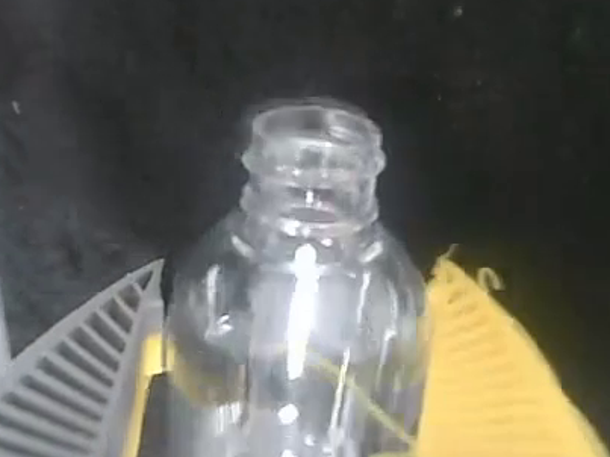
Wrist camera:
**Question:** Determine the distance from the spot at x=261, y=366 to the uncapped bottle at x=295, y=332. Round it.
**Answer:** 1cm

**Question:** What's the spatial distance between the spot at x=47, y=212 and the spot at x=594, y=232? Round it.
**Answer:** 10cm

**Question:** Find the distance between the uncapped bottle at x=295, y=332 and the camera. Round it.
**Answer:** 13cm

